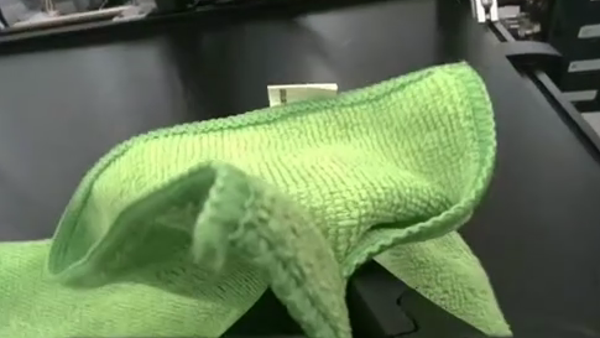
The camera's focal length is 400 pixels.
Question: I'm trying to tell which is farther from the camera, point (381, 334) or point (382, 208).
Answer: point (382, 208)

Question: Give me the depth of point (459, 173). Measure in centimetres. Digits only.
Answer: 10.7

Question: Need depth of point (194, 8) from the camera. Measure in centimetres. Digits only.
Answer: 55.7

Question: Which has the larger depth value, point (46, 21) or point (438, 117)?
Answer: point (46, 21)

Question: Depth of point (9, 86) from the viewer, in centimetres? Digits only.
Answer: 46.8

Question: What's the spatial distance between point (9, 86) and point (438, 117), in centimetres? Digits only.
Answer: 53.1

